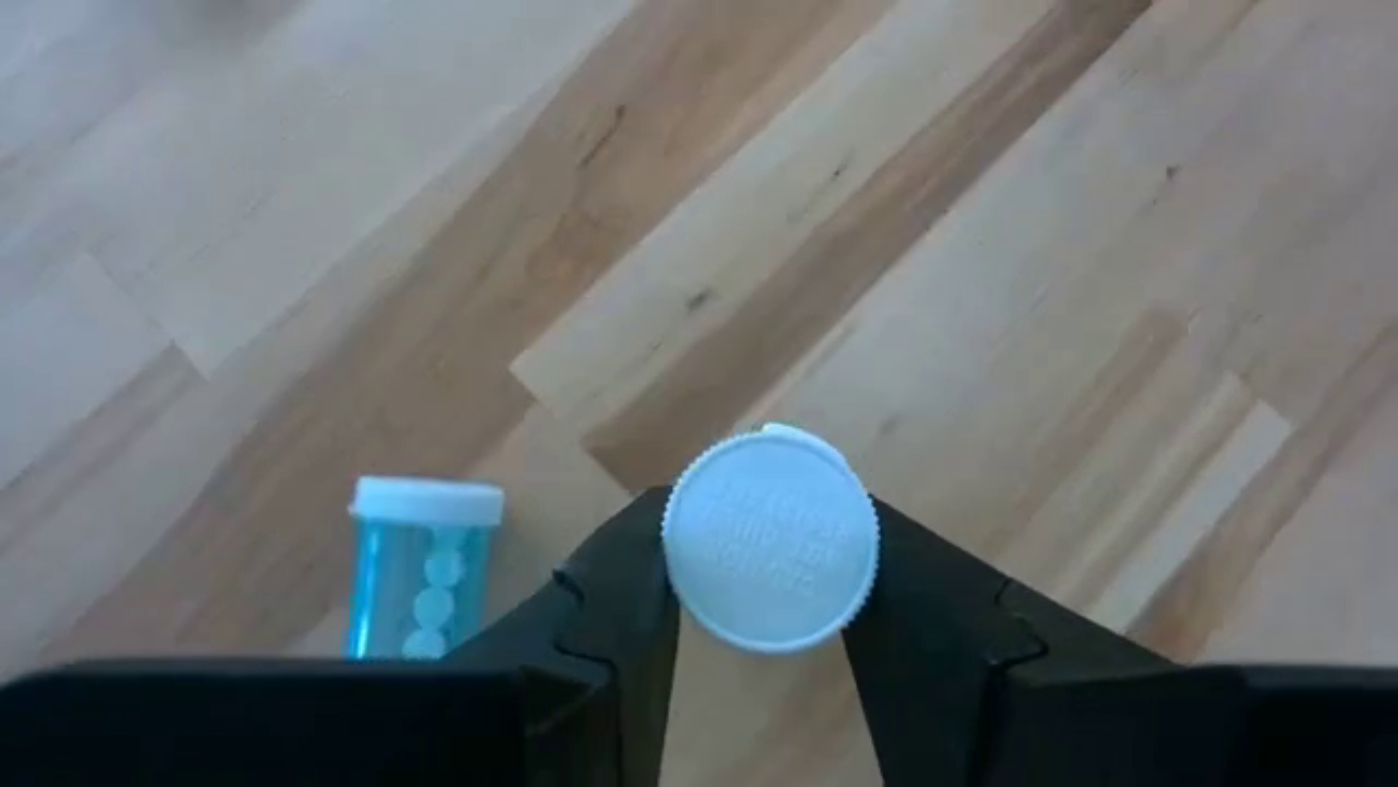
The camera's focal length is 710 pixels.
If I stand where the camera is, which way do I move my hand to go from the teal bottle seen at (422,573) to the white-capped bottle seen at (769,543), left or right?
Right
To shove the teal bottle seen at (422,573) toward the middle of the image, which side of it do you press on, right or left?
Left
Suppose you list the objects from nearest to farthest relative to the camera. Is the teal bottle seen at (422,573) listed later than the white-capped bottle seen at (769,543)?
Yes
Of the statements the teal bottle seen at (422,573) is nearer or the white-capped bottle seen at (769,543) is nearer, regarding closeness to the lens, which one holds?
The white-capped bottle is nearer
